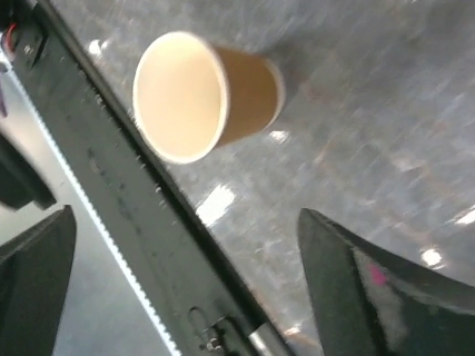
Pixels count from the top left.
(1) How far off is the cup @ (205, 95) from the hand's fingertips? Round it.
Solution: Approximately 24 centimetres.
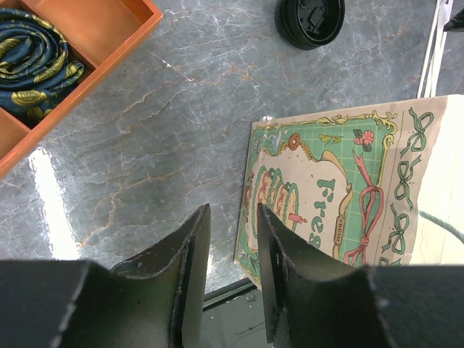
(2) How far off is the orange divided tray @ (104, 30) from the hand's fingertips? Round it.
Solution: Approximately 28 centimetres.
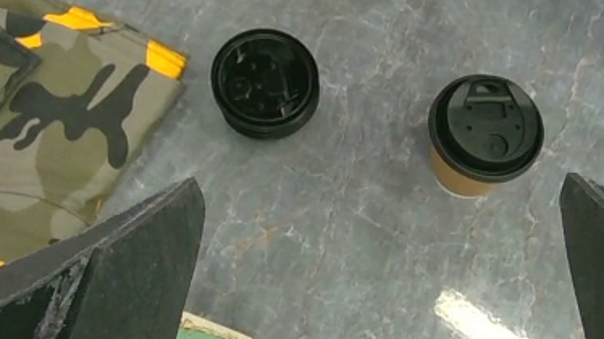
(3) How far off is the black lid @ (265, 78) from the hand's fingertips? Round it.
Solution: Approximately 42 centimetres.
